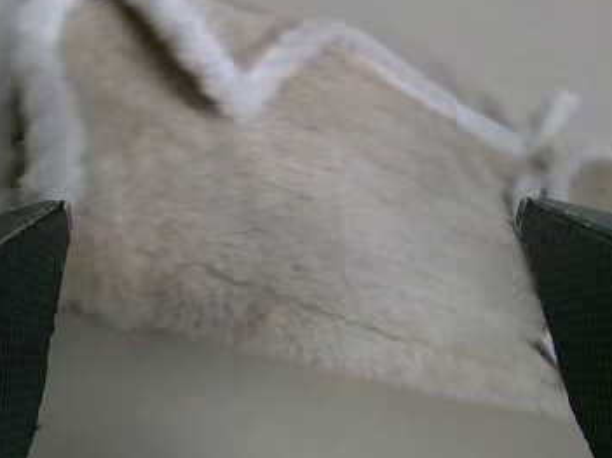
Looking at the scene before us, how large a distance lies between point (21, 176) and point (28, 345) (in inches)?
2.16

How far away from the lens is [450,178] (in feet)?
0.87

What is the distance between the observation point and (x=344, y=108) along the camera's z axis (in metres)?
0.23

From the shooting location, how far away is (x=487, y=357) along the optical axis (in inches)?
8.98

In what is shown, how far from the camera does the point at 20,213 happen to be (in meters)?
0.09

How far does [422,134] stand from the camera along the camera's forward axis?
0.27 meters

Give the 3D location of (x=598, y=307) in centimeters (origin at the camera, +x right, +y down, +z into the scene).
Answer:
(3.4, 0.9, 8.6)

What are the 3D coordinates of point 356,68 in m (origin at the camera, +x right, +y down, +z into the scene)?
(0.018, -0.059, 0.249)

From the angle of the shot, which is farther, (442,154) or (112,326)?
(442,154)

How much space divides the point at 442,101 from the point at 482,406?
129mm

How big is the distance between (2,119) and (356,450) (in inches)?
4.45

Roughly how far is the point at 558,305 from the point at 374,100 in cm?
16.4

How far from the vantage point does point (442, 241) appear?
9.50 inches

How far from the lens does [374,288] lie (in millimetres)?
201

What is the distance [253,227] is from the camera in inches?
6.77

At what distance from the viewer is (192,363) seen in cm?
14.8

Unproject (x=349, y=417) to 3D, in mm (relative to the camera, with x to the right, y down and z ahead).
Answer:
(10, 46, 177)

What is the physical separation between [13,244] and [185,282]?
0.07m

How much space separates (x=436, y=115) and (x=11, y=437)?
9.11 inches
